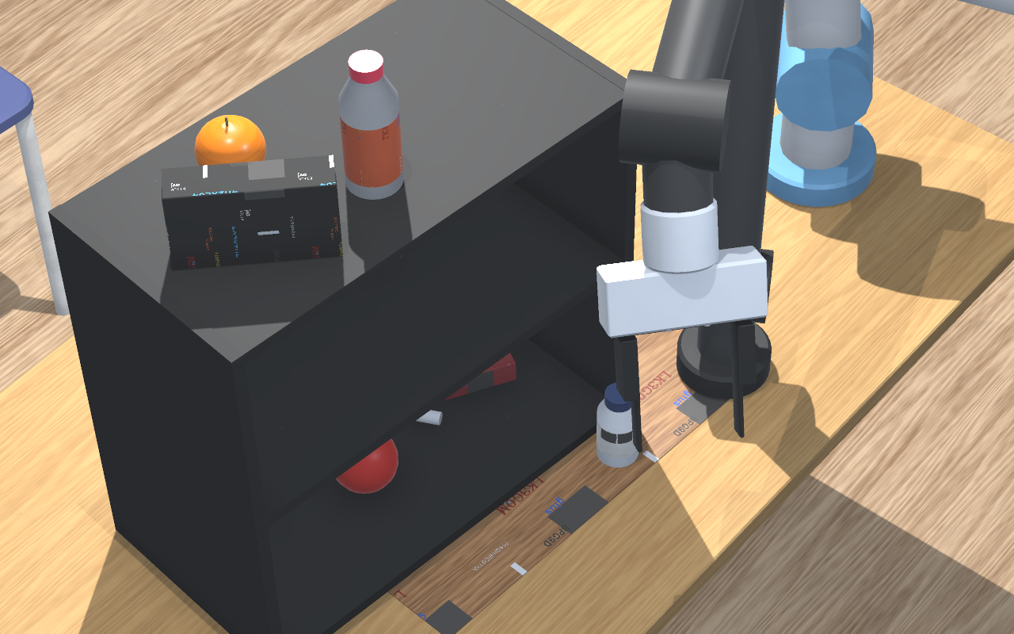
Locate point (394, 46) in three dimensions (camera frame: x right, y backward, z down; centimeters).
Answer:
(-10.7, -229.5, -25.8)

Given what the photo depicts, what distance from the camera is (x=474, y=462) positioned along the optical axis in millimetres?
2515

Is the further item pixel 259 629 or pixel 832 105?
pixel 832 105

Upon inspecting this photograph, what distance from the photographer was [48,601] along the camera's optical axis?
2417mm

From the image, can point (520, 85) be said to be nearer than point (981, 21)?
Yes

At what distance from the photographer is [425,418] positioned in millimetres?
2543

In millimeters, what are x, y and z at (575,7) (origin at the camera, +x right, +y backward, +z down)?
(87, -3045, -392)

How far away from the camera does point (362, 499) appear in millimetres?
2483

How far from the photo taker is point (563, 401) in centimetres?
257.1

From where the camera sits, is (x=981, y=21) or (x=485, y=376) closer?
(x=485, y=376)

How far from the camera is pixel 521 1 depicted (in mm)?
3056

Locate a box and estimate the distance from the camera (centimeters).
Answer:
[252,212], 205.2 centimeters

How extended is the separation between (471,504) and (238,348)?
514 millimetres

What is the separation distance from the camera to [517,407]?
101.02 inches

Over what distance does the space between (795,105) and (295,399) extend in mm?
736

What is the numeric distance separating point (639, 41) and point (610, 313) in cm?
102.9

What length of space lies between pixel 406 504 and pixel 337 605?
144 millimetres

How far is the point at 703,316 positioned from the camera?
204.8 centimetres
